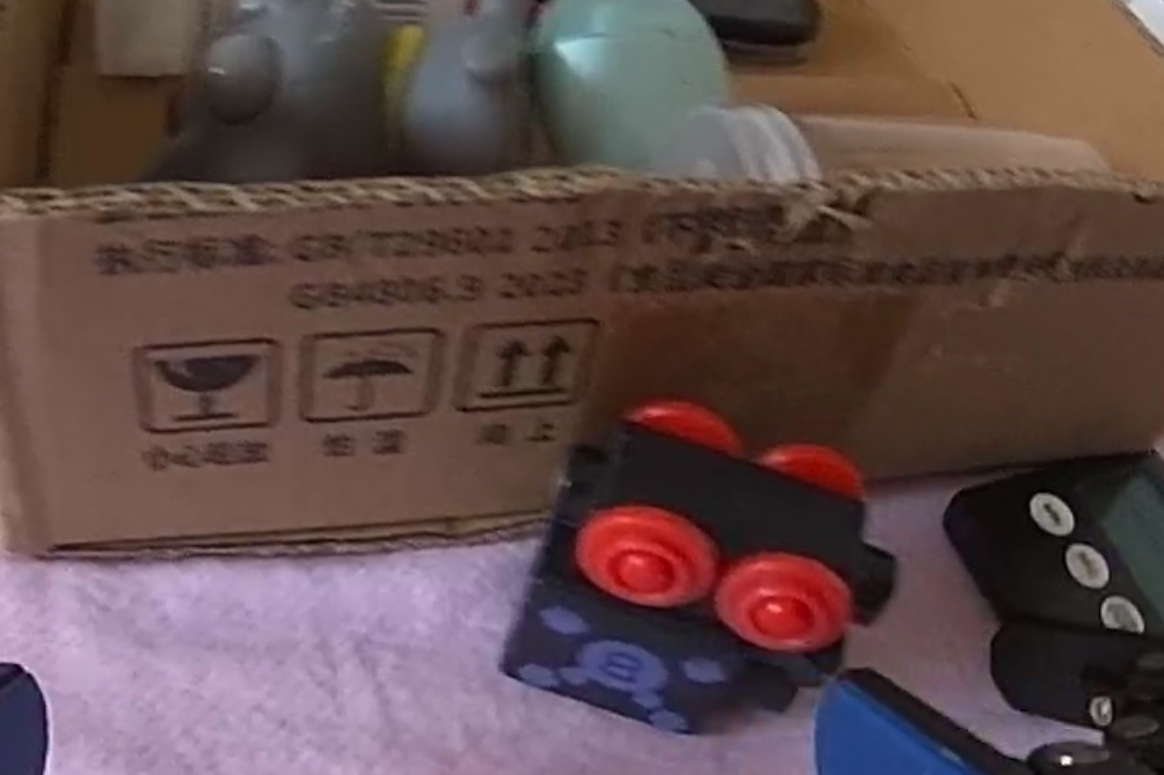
Does the black timer fall inside the right half of the frame? Format: JSON
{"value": "yes"}
To centre the black timer in view, should the wrist camera pan left or right? Format: JSON
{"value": "right"}
